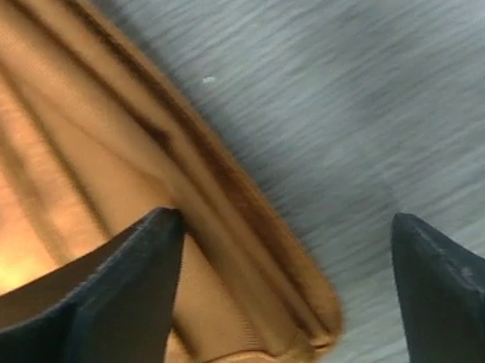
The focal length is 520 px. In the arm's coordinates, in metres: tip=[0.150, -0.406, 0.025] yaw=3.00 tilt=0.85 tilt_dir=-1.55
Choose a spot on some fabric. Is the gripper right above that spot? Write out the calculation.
Fabric: pixel (32, 135)
Spot straight below the gripper: (291, 222)
Error right in the image ≈ -0.084 m
Error up in the image ≈ 0.026 m
Image right, in the arm's axes = (cos(yaw), sin(yaw)) = (cos(3.00), sin(3.00)) = (-0.990, 0.141)
Image up, in the arm's axes = (-sin(yaw), cos(yaw)) = (-0.141, -0.990)
Move = error right · image right + error up · image up = -0.084 · (-0.990, 0.141) + 0.026 · (-0.141, -0.990) = (0.079, -0.038) m
Target = tip + move = (0.150, -0.406) + (0.079, -0.038) = (0.229, -0.444) m
Length of the move = √(0.079² + (-0.038)²) = 0.088 m
Lined up (within 0.02 m)? 0.088 ≥ 0.02, so no
